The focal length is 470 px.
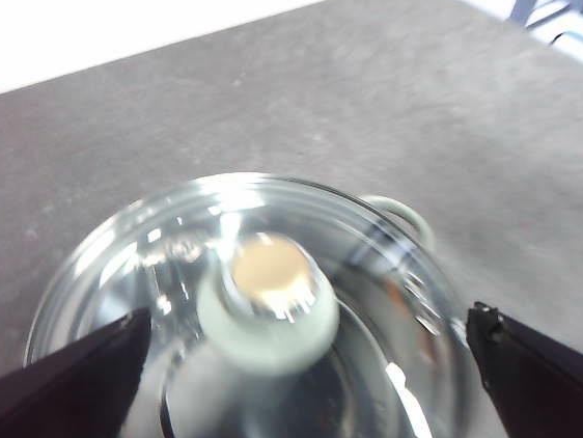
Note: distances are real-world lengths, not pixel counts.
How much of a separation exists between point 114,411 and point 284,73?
0.648m

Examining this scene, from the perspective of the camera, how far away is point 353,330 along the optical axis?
1.232 ft

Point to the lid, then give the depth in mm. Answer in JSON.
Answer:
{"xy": [314, 391], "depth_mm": 352}

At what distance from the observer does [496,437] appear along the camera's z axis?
14.75 inches

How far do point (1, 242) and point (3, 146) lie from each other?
0.141m

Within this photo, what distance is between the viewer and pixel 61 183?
515 millimetres

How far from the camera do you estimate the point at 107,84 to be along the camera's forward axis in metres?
0.636

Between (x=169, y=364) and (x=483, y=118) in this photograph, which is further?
(x=483, y=118)

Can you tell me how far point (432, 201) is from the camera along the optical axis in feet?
1.796

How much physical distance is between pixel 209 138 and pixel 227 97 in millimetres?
92

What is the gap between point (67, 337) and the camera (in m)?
0.268

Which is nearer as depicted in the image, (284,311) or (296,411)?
(284,311)

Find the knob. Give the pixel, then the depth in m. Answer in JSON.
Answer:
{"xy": [270, 305], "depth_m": 0.219}

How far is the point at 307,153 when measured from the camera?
1.923 ft

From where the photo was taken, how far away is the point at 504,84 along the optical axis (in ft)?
2.424

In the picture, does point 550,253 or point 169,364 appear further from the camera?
point 550,253

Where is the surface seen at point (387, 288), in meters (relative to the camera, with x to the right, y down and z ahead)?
(0.068, 0.049, 0.332)

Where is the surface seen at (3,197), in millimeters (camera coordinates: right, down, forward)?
(-293, -22, 496)

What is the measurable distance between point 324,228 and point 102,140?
339 millimetres
